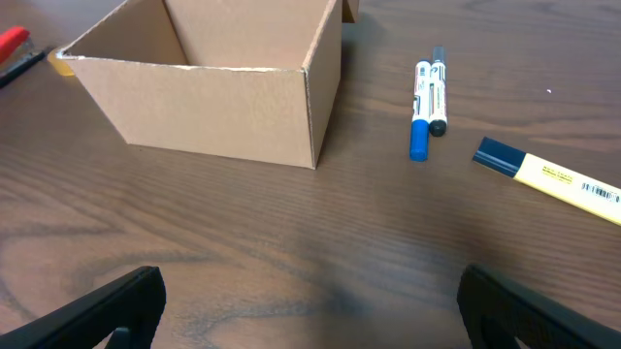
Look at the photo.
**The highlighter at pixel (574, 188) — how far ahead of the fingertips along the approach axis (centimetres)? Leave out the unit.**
13.2

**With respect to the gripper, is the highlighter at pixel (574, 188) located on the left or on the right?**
right

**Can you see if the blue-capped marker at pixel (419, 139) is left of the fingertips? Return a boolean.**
False

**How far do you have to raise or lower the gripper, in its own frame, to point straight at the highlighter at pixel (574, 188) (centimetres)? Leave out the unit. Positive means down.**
3.4

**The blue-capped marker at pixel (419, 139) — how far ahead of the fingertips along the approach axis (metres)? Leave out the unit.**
0.185

